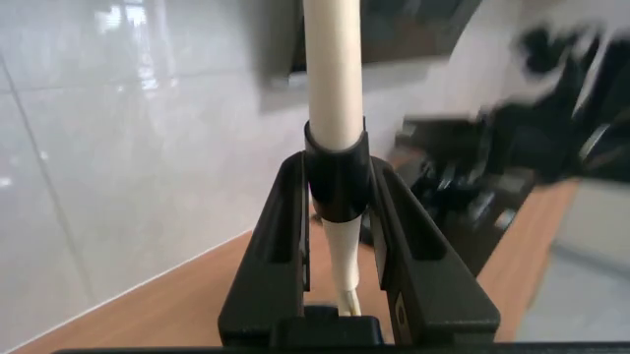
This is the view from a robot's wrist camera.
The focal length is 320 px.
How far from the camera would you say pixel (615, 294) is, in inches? Pixel (615, 294) sits about 64.5 inches away.
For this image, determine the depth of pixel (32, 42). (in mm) Maybe 413 millimetres.
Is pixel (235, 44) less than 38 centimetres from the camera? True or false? False.
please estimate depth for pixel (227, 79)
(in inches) Looks like 25.1 inches.
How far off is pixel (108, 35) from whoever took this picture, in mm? I'd say 471 millimetres.
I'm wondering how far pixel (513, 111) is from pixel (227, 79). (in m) 0.514 metres
